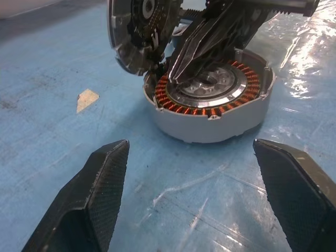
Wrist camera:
(1) How long would a straight line from the small pale fleck at (86, 100) to the housing at (210, 112) be?
Solution: Roughly 13.1 cm
(2) What's the z-distance of the housing at (210, 112) from the camera?
Solution: Roughly 13.4 cm
(3) Which of the small pale fleck at (86, 100) or the surface at (4, 202) is the shorter distance from the camera?
Solution: The surface at (4, 202)
(4) distance camera the surface at (5, 139)
Solution: Roughly 17.5 cm
(5) Guess how far the surface at (99, 68) is from the lens.
Solution: Roughly 25.3 cm
(6) camera distance: the surface at (96, 119) less than the surface at (320, 183)? Write 1 for yes and 0 for no.
Solution: 0
(7) How far does the surface at (4, 202) sit from the surface at (99, 68)?
Solution: Roughly 17.3 cm
(8) how far away is the surface at (253, 169) from the camera in this shot
Solution: Roughly 13.3 cm
